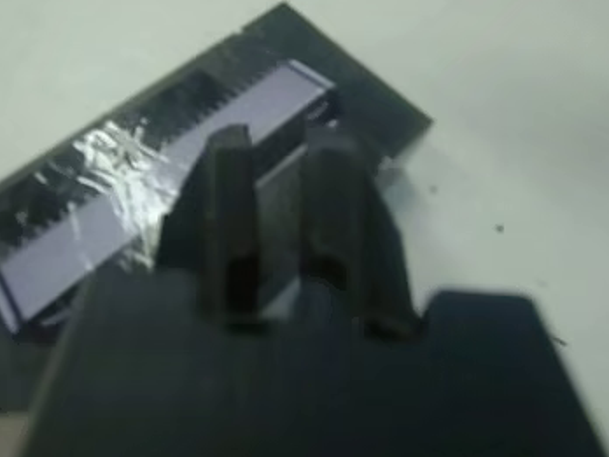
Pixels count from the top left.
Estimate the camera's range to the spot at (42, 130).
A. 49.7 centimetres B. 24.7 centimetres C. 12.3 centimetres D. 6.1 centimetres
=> C. 12.3 centimetres
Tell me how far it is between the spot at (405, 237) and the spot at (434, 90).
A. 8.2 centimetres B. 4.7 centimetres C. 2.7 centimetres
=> B. 4.7 centimetres
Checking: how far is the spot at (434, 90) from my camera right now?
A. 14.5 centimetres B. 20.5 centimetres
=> A. 14.5 centimetres
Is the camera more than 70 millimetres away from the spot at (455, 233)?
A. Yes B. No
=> A. Yes
